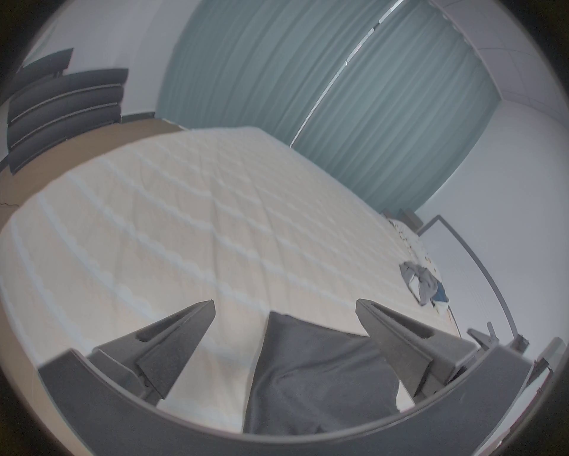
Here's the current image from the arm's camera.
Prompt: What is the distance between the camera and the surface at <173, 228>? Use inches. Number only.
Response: 8.1

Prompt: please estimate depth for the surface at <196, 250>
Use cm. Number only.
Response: 20.7

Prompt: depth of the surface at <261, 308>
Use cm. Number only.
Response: 20.7

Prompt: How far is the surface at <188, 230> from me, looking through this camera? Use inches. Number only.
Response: 8.7

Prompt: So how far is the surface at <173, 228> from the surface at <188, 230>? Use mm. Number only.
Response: 23

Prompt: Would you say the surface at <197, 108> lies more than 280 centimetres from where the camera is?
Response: No

